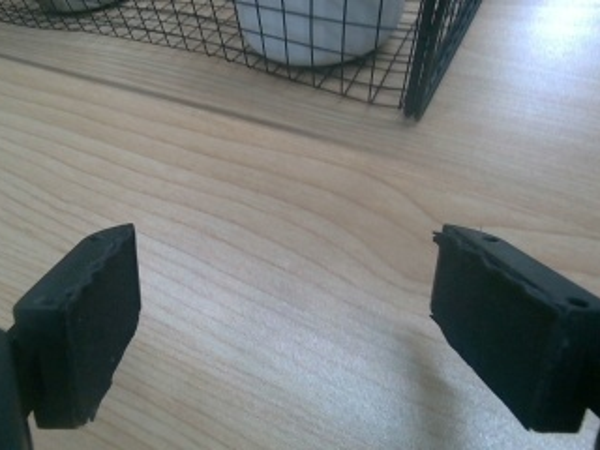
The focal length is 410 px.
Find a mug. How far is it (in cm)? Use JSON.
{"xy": [317, 23], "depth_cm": 17.7}
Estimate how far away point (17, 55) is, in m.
0.26
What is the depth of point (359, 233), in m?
0.14
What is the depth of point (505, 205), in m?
0.14
